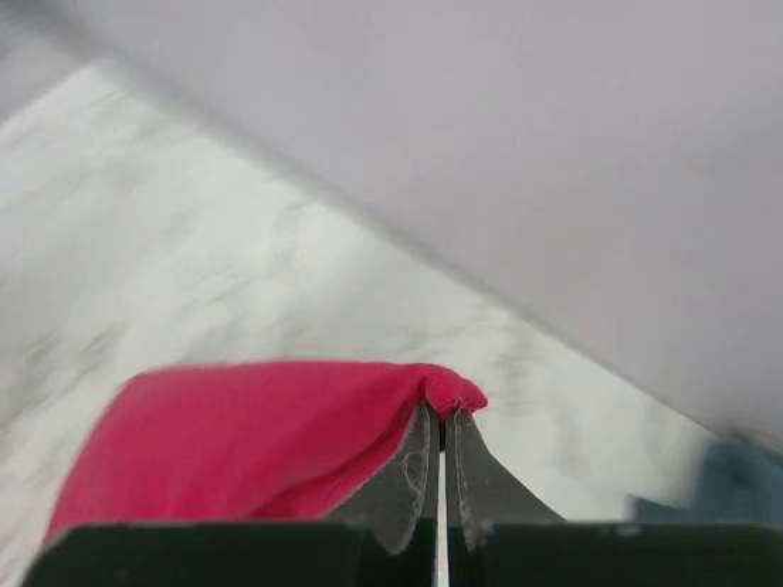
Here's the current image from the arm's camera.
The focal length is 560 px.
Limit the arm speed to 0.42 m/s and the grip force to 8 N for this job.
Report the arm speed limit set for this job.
The arm speed limit is 0.42 m/s.
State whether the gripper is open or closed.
Closed
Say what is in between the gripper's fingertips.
Pinkish-red cloth
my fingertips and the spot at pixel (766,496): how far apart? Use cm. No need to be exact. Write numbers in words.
Forty-five centimetres
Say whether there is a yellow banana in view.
No, there is no yellow banana in view.
